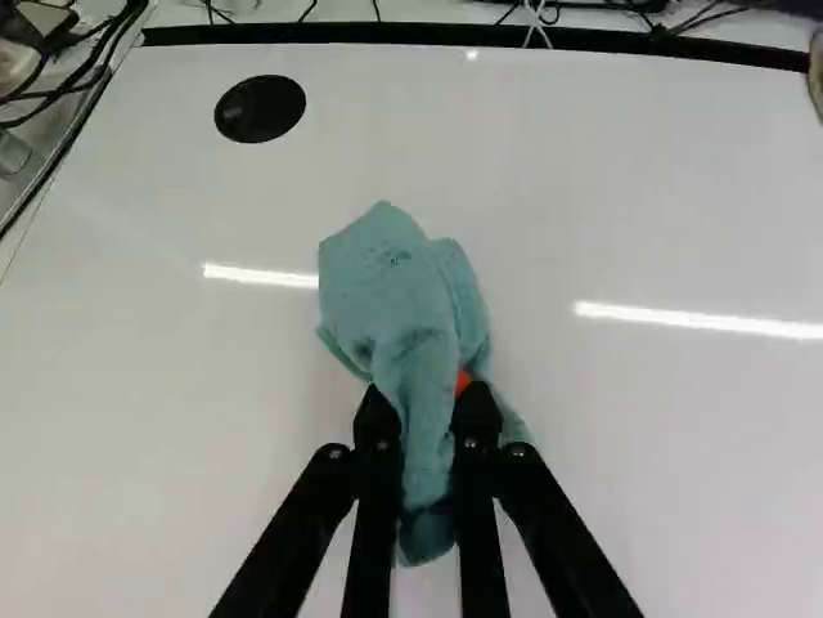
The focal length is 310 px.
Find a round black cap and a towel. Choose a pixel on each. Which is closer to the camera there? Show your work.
Round black cap: at (260, 108), depth ≈ 28.3 cm
Towel: at (392, 290), depth ≈ 14.1 cm
Compare the depths: 14.1 < 28.3
Closer: towel
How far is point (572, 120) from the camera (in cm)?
26.8
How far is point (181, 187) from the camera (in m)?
0.258
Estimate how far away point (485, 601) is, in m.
0.077
